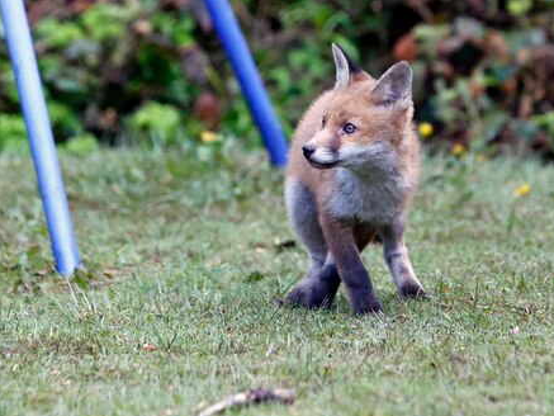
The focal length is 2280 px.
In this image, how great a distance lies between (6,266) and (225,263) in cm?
110

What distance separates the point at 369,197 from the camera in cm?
920

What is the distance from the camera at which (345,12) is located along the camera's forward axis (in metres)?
19.6

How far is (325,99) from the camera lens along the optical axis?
9.94m

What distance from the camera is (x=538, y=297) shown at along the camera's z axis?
898 cm

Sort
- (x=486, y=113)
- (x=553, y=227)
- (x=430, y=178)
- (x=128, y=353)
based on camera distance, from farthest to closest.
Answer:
(x=486, y=113) > (x=430, y=178) > (x=553, y=227) > (x=128, y=353)

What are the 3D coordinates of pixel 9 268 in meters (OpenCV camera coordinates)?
(-1.25, 0.28, 10.67)

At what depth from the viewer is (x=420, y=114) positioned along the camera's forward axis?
18.8 metres

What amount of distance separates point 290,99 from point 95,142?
1.76 meters

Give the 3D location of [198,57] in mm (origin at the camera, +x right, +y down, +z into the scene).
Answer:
(-664, -1269, 19237)

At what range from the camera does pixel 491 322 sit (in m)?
8.21

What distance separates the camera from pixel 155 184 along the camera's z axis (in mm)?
14326

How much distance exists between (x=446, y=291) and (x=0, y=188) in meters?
5.50

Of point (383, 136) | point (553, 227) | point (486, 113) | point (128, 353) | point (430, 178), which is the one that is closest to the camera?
point (128, 353)

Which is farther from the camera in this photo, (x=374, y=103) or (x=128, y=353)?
(x=374, y=103)

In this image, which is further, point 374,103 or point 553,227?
point 553,227

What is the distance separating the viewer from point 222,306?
9.14 meters

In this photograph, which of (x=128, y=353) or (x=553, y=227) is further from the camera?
(x=553, y=227)

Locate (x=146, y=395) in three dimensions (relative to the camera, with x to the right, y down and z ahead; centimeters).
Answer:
(-39, 56, 684)

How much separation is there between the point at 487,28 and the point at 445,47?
85cm

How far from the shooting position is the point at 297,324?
27.9 ft

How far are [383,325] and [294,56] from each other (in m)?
11.4

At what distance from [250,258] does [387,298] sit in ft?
7.21
